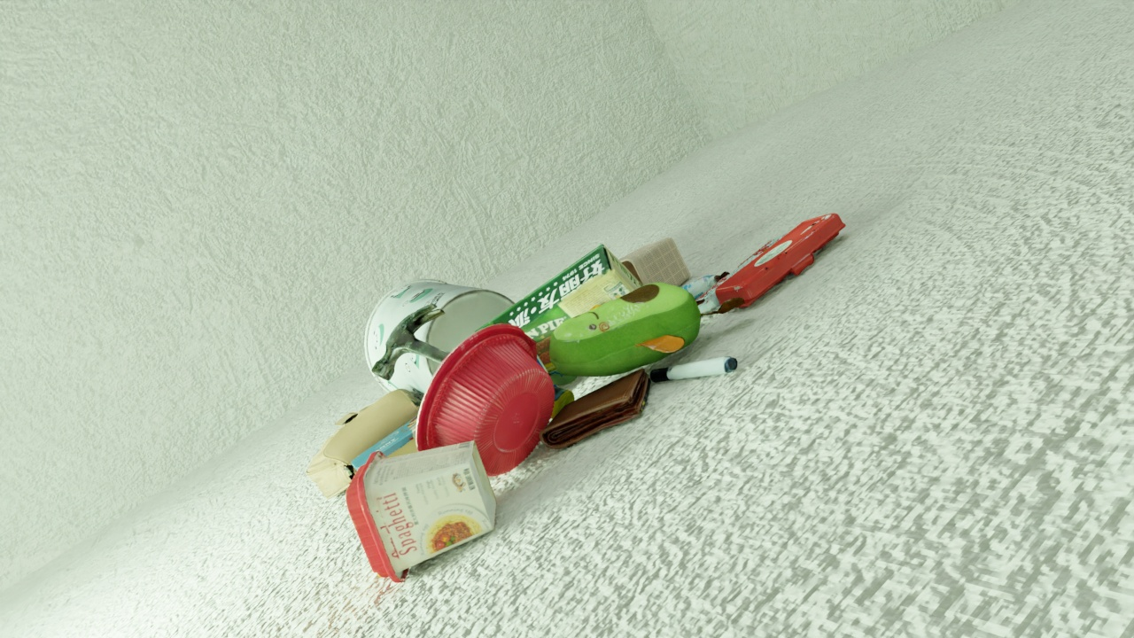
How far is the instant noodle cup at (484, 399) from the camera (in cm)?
91.8
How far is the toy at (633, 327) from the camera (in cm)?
99.2
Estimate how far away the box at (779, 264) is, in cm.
110.5
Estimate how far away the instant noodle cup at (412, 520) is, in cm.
82.2
